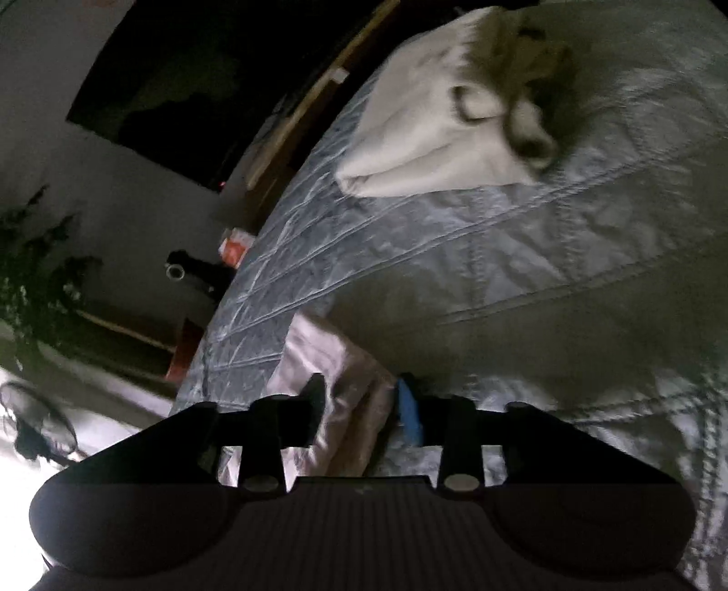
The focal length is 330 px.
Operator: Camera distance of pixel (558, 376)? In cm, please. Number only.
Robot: 8.5
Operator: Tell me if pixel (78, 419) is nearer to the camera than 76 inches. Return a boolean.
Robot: True
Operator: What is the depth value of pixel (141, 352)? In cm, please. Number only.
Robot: 127.4
